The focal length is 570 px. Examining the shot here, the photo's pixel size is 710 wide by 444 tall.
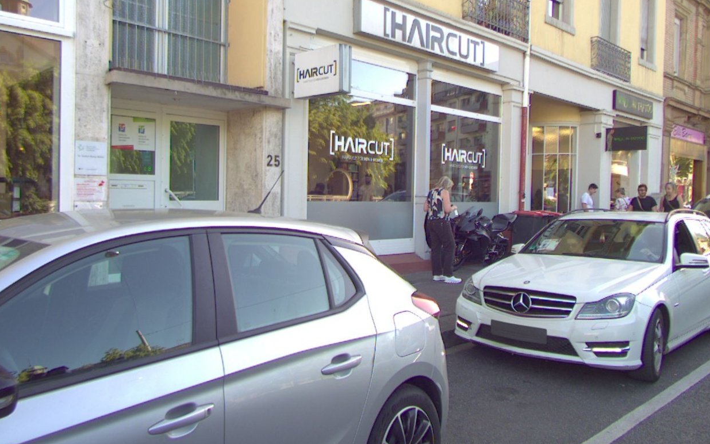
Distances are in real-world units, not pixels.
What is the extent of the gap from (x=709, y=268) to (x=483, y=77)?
6.48 meters

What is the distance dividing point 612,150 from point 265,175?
468 inches

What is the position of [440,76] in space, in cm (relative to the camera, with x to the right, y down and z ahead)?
(156, -262, 1076)

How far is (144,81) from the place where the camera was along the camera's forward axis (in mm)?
6052

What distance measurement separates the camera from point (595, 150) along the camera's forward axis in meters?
16.0

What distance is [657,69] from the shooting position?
18.4 m

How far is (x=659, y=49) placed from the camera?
18537 millimetres

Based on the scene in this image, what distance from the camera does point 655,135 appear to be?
18.6 meters

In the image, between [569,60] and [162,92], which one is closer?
[162,92]

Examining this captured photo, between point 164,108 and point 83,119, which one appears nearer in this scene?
point 83,119

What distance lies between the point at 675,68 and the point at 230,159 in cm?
1721

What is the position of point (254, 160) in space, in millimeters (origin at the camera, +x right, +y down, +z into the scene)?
(-1403, -817, 7733)

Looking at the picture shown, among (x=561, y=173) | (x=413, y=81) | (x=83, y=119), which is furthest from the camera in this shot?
(x=561, y=173)

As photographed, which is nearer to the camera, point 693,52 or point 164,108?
point 164,108

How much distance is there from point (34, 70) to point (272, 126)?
314 cm

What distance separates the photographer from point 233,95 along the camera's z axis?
694 centimetres

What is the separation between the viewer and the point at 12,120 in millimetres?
7516

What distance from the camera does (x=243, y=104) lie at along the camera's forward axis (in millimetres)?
7775

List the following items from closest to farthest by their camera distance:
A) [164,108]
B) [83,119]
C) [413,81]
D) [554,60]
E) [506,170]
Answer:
1. [83,119]
2. [164,108]
3. [413,81]
4. [506,170]
5. [554,60]

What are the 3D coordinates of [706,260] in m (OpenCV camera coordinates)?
(3.64, 0.37, 6.42)

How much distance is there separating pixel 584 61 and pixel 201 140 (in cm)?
1000

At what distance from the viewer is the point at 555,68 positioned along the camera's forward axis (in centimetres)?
1350

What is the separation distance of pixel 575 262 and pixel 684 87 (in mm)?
17891
